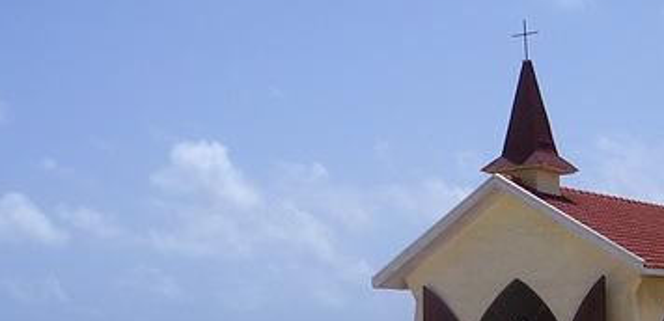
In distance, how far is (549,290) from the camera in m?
23.1

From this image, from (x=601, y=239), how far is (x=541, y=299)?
6.11ft

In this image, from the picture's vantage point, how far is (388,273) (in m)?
24.9

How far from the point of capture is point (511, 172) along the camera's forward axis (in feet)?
82.7

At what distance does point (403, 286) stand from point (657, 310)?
4.85 m

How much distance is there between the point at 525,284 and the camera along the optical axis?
2342cm

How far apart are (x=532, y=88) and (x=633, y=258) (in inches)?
212

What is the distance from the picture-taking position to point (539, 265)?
914 inches

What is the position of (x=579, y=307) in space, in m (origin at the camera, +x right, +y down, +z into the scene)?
(4.14, 2.46, 22.62)

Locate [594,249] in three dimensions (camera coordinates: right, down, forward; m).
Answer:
(4.40, 1.49, 22.66)

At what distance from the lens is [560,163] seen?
2523 centimetres

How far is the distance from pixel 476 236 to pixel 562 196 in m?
2.16

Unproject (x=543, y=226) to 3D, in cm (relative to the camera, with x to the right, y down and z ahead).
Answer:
(364, 114, 2330)

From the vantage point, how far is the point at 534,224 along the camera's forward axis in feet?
77.0

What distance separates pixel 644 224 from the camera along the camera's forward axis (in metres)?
25.6

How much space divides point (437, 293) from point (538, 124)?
12.9 feet

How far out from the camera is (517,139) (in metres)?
25.5

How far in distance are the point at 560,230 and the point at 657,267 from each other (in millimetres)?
1906
